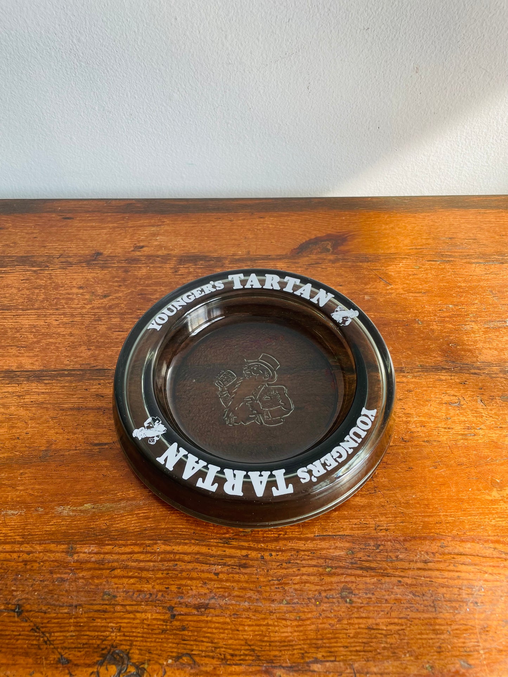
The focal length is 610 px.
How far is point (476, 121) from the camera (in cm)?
48.7
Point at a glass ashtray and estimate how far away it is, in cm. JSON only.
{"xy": [254, 398], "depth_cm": 37.3}
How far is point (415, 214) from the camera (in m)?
0.490
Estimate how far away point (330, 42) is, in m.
0.433
